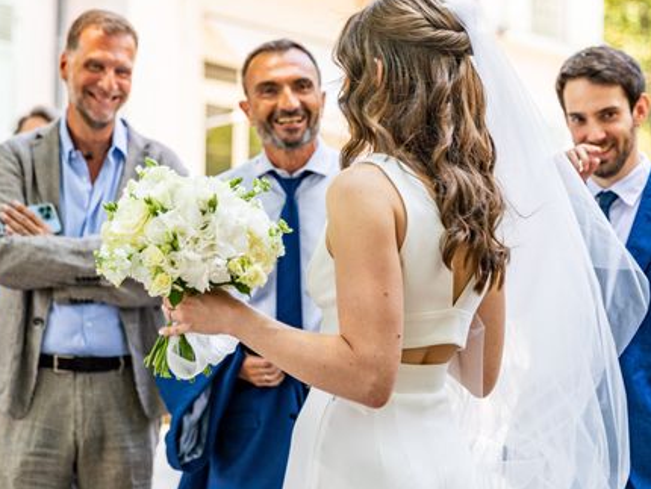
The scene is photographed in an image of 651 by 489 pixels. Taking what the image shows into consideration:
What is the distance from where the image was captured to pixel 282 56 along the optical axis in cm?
475

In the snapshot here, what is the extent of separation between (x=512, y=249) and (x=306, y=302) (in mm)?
882

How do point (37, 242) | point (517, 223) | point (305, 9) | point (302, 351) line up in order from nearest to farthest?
point (302, 351)
point (517, 223)
point (37, 242)
point (305, 9)

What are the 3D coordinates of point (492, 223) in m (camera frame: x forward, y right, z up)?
(3.09, 0.35, 0.04)

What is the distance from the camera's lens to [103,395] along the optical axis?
4.64m

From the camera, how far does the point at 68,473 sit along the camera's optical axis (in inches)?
184

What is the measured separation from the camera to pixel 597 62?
4.25 meters

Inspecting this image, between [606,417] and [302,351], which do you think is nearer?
[302,351]

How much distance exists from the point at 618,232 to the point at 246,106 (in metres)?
1.34

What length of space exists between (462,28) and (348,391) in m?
0.84

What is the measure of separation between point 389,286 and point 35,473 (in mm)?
2077

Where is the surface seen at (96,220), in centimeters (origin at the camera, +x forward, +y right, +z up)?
(490, -76, 8)

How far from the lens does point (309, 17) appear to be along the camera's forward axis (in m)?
17.3

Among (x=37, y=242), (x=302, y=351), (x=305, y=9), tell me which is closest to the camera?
(x=302, y=351)

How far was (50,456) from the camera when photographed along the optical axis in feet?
15.1

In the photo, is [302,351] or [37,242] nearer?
[302,351]

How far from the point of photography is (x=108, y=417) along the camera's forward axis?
15.2 ft

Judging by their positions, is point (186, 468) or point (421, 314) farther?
point (186, 468)

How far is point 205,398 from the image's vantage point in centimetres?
442

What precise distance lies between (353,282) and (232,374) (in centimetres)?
157

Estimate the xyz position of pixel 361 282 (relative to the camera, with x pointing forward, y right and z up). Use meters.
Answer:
(2.90, 0.07, -0.07)

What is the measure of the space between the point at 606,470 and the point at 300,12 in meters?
13.7

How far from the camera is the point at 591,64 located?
14.0ft
